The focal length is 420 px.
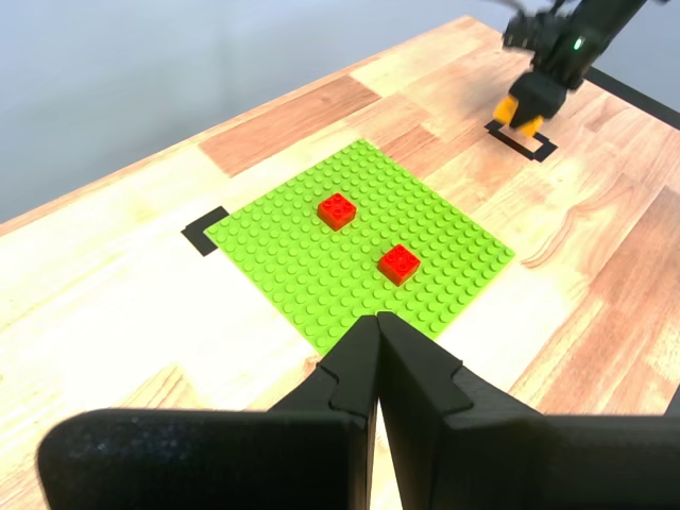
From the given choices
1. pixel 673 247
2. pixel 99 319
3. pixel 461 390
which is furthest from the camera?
pixel 673 247

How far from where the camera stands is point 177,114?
114.8 cm

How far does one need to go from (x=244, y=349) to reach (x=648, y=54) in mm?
2752

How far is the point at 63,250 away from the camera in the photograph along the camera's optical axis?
429 millimetres

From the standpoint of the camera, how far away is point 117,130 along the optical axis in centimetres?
105.3

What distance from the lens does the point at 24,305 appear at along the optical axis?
1.280 feet

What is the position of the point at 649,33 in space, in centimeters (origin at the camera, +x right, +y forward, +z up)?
(161.6, 214.2, 114.0)

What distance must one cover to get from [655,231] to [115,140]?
45.31 inches

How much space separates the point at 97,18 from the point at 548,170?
92.2cm

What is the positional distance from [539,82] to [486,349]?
1.048 feet

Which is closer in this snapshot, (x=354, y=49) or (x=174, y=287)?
(x=174, y=287)

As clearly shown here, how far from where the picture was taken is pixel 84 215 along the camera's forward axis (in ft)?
1.498

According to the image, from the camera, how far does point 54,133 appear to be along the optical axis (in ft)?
3.126

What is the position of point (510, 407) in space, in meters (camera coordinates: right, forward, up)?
(0.025, 0.060, -0.022)

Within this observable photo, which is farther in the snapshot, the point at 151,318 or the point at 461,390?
the point at 151,318

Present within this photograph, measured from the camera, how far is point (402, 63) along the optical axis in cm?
71.4

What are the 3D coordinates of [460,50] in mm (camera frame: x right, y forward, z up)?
(227, 762, 374)

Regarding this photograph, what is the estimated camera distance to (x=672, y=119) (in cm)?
215.1

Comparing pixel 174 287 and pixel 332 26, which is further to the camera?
pixel 332 26

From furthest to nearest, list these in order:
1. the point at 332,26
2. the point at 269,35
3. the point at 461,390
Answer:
the point at 332,26, the point at 269,35, the point at 461,390

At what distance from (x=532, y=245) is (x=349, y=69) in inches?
16.00

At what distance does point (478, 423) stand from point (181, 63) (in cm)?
119.8

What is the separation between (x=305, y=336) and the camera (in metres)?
0.400
